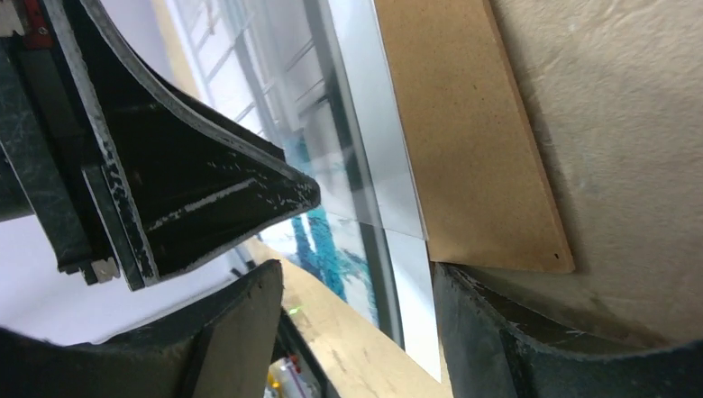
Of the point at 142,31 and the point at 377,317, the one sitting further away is the point at 142,31.
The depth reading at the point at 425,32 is 4.3 in.
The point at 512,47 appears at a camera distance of 3.6 in.
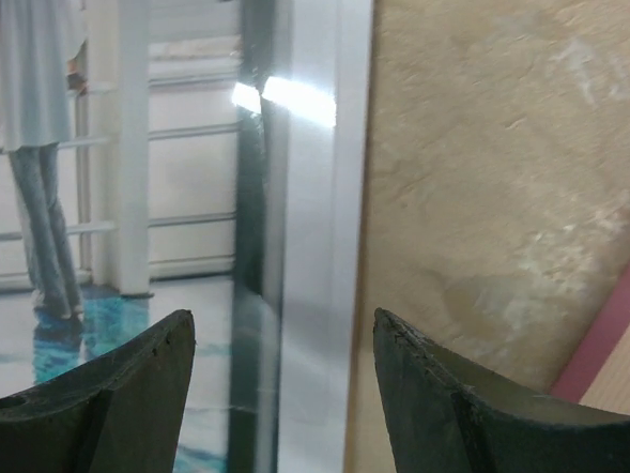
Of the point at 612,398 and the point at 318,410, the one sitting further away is the point at 318,410.
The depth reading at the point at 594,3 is 5.4 in.
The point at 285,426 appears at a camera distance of 7.2 in.
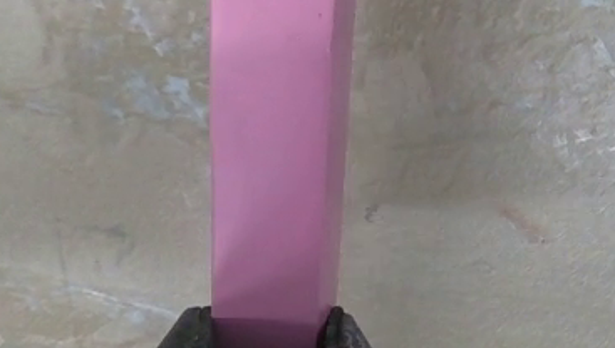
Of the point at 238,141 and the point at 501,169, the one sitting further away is the point at 501,169.
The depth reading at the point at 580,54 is 6.2 in.
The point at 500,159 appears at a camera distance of 6.7 in.
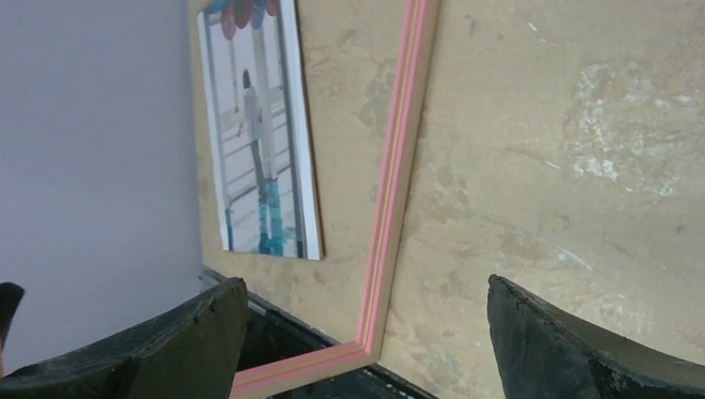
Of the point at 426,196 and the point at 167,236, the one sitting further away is the point at 167,236.
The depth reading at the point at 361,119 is 19.1 in.
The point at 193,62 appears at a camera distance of 33.0 in.
